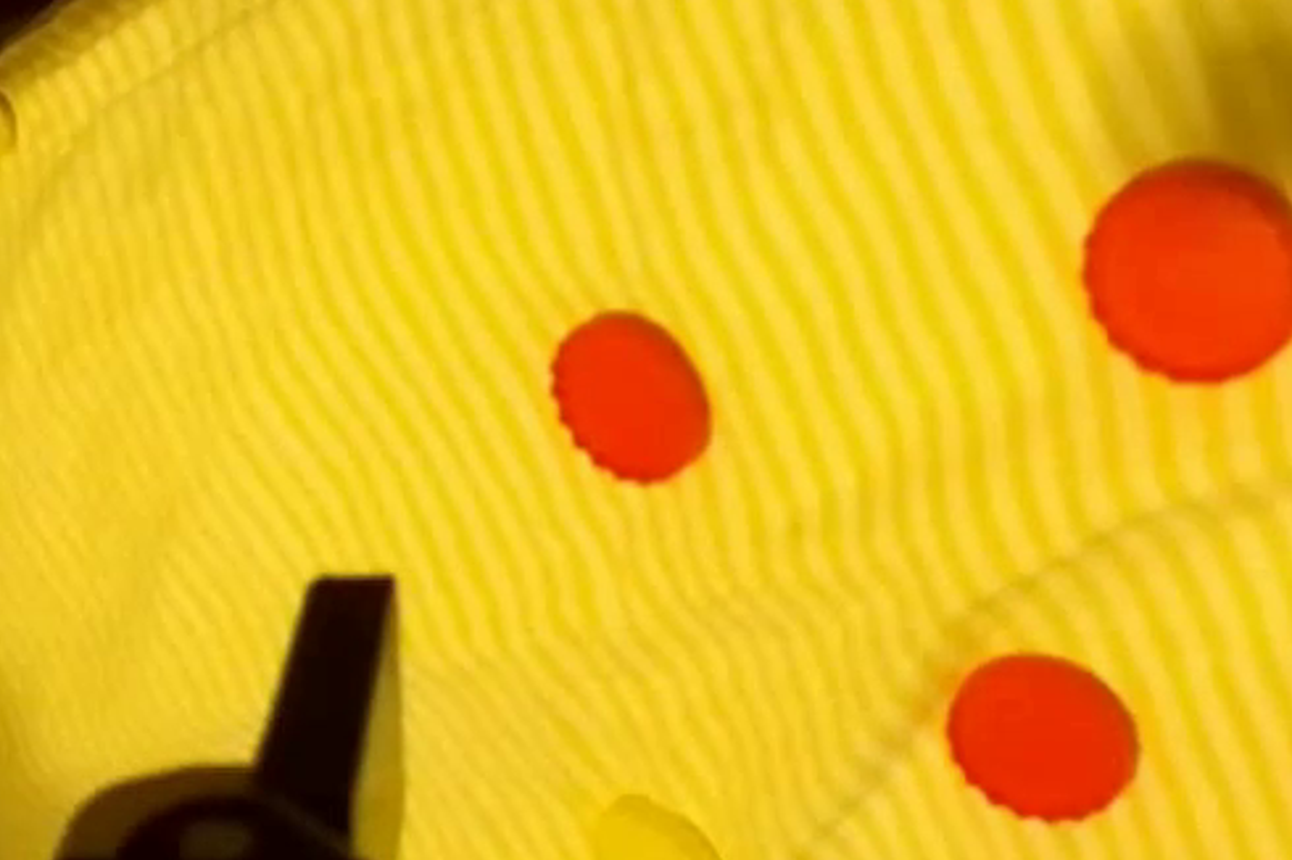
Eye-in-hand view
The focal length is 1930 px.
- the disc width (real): 3.2 cm
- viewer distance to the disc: 33.0 cm
